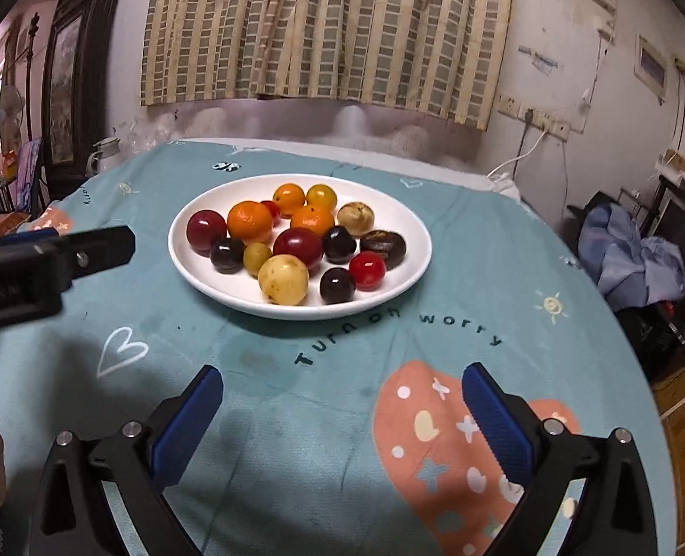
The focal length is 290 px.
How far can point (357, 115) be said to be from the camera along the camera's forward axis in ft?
3.169

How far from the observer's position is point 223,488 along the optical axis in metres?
0.112

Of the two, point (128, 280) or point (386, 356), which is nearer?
point (386, 356)

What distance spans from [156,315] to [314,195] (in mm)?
210

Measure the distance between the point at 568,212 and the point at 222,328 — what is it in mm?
1388

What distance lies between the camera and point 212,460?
123mm

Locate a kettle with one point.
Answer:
(103,151)

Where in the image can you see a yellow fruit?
(284, 280)

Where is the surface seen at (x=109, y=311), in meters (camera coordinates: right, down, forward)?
(-0.203, 0.028, 0.190)

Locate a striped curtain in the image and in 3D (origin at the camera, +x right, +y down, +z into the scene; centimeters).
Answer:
[324,39], at (-5.9, -78.2, 70.7)

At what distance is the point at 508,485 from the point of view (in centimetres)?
11.7

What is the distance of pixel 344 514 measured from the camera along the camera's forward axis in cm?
11.0

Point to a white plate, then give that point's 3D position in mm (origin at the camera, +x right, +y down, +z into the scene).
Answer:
[418, 255], at (70, -21, 262)

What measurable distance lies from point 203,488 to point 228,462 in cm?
2.2

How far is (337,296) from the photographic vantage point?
0.681 ft

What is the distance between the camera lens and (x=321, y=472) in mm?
128

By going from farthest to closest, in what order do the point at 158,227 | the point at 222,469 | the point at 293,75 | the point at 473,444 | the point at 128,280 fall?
the point at 293,75, the point at 158,227, the point at 128,280, the point at 473,444, the point at 222,469

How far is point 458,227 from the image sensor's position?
0.359 metres

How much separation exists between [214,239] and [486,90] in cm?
95.1

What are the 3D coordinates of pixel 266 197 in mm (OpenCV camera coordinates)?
(-96, -102, 350)

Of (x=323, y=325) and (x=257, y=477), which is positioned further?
(x=323, y=325)
